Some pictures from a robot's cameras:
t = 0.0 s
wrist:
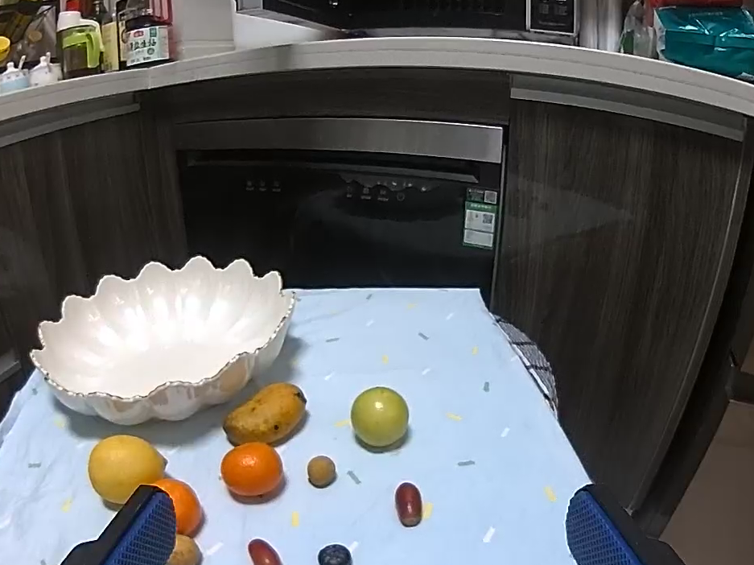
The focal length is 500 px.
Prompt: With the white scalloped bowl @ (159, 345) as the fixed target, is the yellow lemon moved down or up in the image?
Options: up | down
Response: up

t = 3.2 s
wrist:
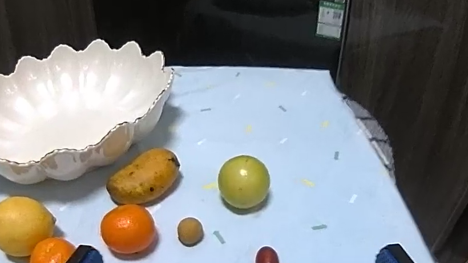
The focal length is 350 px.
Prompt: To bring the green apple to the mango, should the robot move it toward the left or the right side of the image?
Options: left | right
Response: left

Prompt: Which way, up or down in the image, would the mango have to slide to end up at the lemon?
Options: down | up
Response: down

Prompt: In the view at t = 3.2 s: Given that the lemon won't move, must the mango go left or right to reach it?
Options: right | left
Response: left

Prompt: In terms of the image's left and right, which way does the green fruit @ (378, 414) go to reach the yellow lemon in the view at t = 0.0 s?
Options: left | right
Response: left

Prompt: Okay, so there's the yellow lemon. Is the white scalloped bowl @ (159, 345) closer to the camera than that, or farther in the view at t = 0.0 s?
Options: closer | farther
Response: farther

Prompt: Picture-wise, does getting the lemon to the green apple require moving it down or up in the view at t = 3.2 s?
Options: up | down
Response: up

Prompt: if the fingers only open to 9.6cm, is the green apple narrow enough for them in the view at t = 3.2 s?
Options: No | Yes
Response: Yes

